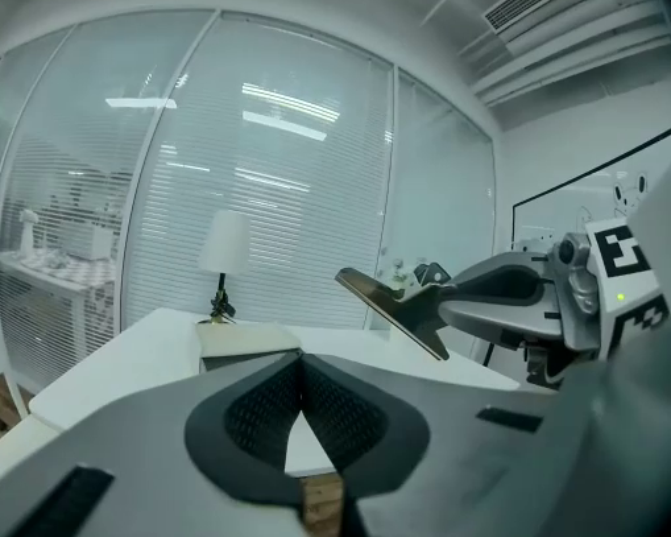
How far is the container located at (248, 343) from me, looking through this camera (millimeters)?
398 millimeters
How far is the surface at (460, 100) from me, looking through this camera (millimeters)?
1163 millimeters
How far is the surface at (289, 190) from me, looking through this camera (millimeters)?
758 millimeters
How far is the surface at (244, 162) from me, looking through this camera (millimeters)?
673 millimeters
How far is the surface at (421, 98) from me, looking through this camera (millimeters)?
1016 millimeters
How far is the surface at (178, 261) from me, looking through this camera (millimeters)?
613 millimeters
